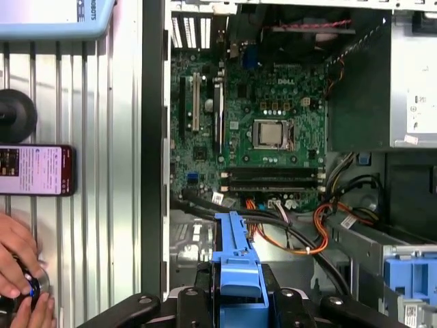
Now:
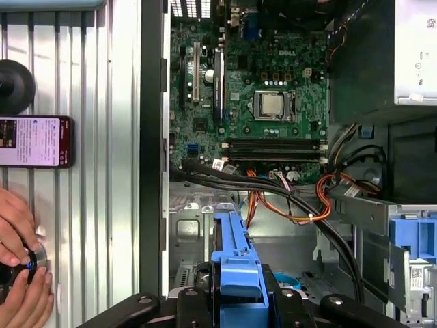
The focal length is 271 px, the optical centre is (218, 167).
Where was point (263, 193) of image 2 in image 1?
[261, 225]
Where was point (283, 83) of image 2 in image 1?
[282, 112]
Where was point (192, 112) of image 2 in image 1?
[192, 141]
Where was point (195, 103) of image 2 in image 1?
[195, 132]
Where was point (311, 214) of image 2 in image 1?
[308, 248]
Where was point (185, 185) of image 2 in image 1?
[185, 212]
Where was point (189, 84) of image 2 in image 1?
[189, 114]
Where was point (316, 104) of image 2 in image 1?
[314, 132]
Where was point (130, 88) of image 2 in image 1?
[131, 116]
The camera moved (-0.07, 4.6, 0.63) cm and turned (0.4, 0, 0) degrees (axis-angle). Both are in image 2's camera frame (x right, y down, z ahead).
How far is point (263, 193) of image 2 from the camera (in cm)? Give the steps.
Match in image 1: (261, 225)
Lens distortion: small
Without the rotation = (261, 225) rotated by (-0.4, 0, 0) degrees = (261, 227)
Disparity in y = 227 - 193 = 34 px
Pixels from centre = 227 - 167 = 60 px
Depth = (focal length * move down - pixels from centre * move ahead) / disparity = (271 * 4.6 - 60 * 0.63) / 34 = (1246.6 - 37.8) / 34 = 1208.8 / 34 = 35.6 cm
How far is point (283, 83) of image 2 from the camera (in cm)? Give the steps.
Match in image 1: (282, 112)
Lens distortion: small
Without the rotation = (282, 112) rotated by (-0.4, 0, 0) degrees = (282, 114)
Disparity in y = 114 - 83 = 31 px
Pixels from centre = 114 - 167 = -53 px
Depth = (focal length * move down - pixels from centre * move ahead) / disparity = (271 * 4.6 - (-53) * 0.63) / 31 = (1246.6 - (-33.39)) / 31 = 1279.99 / 31 = 41.3 cm
